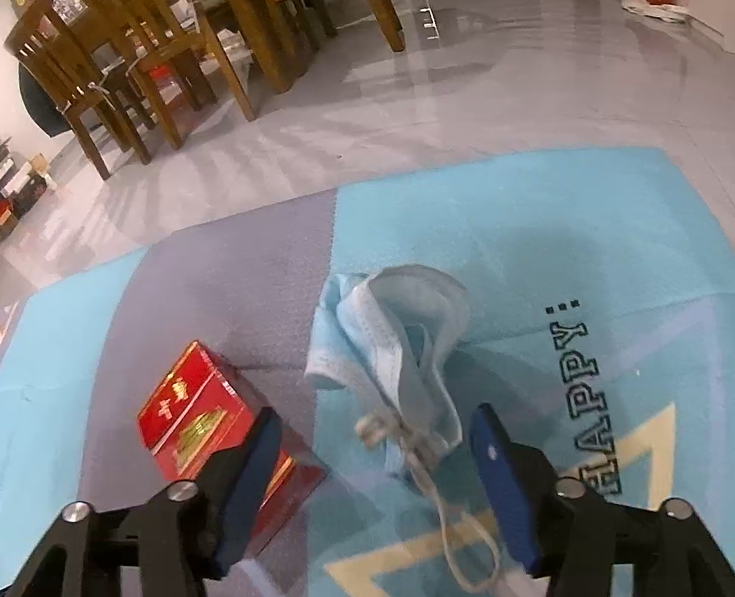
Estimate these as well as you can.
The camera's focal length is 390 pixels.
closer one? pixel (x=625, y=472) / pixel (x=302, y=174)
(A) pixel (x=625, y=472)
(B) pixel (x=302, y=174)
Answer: A
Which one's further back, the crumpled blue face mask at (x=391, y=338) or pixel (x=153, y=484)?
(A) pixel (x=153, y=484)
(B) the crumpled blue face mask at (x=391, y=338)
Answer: A
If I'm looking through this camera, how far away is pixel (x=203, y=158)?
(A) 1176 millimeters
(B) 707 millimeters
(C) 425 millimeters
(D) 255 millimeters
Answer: A
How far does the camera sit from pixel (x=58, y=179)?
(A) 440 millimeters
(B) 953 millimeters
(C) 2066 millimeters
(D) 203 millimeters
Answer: C
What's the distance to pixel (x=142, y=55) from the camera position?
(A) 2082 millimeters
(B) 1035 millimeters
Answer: B
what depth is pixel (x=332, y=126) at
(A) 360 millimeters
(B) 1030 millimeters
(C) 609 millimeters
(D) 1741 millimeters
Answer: B
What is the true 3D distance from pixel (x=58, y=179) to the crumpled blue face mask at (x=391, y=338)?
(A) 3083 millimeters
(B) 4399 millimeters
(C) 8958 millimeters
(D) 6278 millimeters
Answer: A
